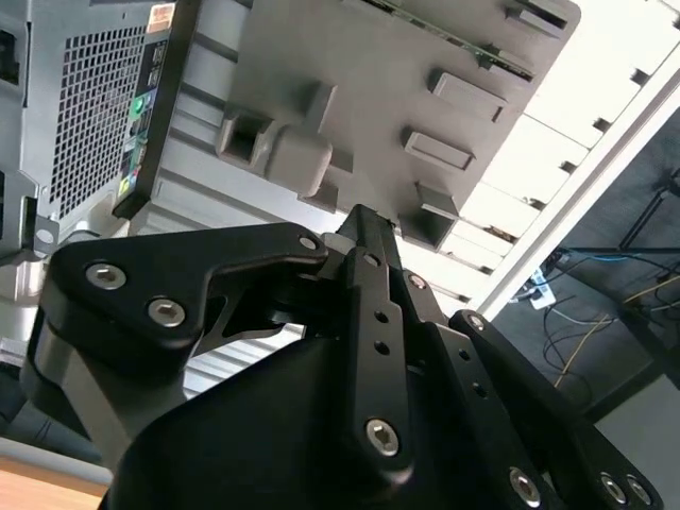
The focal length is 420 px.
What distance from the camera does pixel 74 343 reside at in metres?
0.072

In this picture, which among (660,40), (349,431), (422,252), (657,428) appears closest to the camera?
(349,431)

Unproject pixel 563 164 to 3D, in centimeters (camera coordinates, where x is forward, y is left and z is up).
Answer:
(36.0, -19.4, 7.6)

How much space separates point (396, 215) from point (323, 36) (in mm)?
158

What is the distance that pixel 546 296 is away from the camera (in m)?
1.393

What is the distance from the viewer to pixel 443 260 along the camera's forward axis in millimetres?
412

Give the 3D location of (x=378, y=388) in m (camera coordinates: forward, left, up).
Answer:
(0.074, -0.007, -0.024)

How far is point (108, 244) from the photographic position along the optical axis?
0.268 feet

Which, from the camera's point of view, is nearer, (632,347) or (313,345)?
(313,345)

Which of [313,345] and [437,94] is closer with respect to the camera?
[313,345]

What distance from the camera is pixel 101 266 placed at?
0.077 meters

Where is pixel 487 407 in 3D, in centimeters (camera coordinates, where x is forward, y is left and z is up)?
(8.2, -2.9, -3.0)

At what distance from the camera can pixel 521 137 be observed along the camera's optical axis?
0.344 m

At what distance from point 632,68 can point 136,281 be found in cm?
38.1

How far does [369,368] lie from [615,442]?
1996mm

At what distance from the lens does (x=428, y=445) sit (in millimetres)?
76

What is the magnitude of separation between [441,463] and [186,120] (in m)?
0.343

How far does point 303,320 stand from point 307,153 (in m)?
0.116

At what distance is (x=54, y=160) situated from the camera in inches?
8.77

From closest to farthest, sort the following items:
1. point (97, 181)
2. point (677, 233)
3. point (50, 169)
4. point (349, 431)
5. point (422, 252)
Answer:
point (349, 431)
point (50, 169)
point (97, 181)
point (422, 252)
point (677, 233)

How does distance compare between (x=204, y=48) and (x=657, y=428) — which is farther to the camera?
(x=657, y=428)

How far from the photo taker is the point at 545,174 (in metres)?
0.361

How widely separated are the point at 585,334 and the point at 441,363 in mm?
1668
